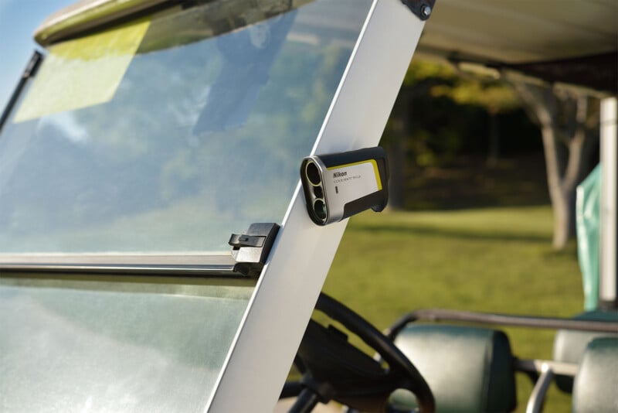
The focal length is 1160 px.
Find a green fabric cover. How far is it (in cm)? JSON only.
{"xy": [589, 234], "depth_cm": 477.5}
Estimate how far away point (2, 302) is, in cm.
223.6
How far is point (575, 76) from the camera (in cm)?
352.5
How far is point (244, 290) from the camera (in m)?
1.99
